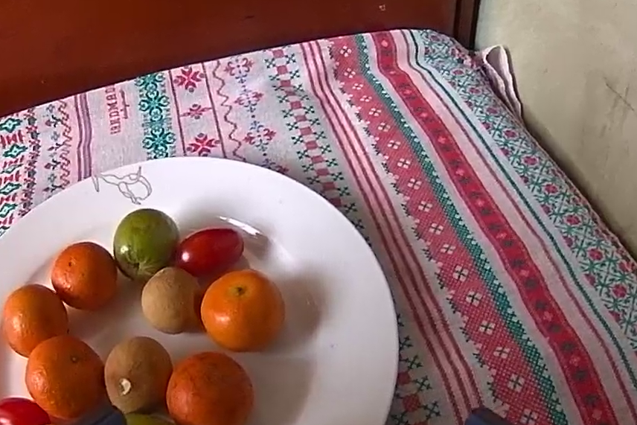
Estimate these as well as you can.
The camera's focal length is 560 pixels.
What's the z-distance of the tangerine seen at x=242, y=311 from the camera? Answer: 20.7 cm.
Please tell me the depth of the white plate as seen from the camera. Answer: 20.8 cm.
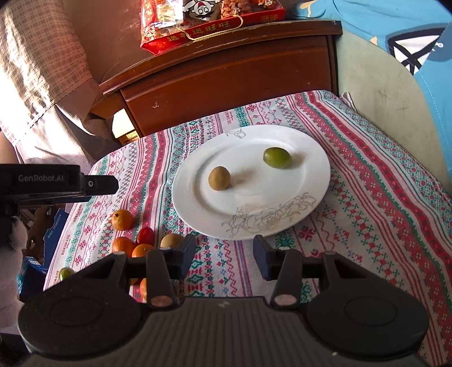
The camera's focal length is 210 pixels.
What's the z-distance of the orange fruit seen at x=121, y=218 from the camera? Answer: 25.6 cm.
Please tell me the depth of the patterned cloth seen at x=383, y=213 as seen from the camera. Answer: 17.1 cm.
